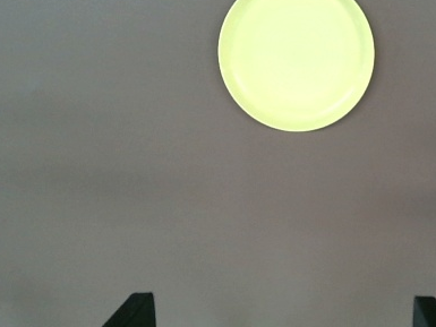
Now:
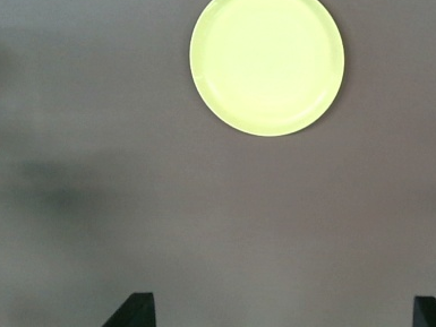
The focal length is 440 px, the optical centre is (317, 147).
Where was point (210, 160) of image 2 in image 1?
[229, 151]
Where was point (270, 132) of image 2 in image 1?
[293, 128]
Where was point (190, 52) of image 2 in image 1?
[219, 41]
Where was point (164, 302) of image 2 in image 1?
[171, 291]
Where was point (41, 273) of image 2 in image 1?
[48, 255]
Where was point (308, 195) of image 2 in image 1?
[326, 192]
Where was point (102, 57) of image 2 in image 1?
[128, 40]
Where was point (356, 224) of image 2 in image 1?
[371, 224]
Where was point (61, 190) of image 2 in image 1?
[75, 173]
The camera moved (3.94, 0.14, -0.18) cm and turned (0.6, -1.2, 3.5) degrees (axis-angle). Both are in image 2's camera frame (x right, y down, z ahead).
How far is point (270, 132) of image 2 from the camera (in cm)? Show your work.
Match in image 1: (293, 128)
Lens distortion: small
With the camera's turn undone = (293, 128) rotated by (-0.6, 1.2, -3.5) degrees = (301, 134)
Parallax in x = 301 − 270 = 31 px
Pixels from centre = 301 − 317 = -16 px
Depth = (focal length × move right − pixels from centre × move ahead) / parallax = (440 × 3.94 − (-16) × (-0.18)) / 31 = (1733.6 − 2.88) / 31 = 1730.72 / 31 = 55.8 cm
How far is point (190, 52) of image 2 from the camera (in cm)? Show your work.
Match in image 1: (219, 41)
Lens distortion: small
With the camera's turn undone = (219, 41) rotated by (-0.6, 1.2, -3.5) degrees = (223, 52)
Parallax in x = 223 − 190 = 33 px
Pixels from centre = 223 − 317 = -94 px
Depth = (focal length × move right − pixels from centre × move ahead) / parallax = (440 × 3.94 − (-94) × (-0.18)) / 33 = (1733.6 − 16.92) / 33 = 1716.68 / 33 = 52.0 cm
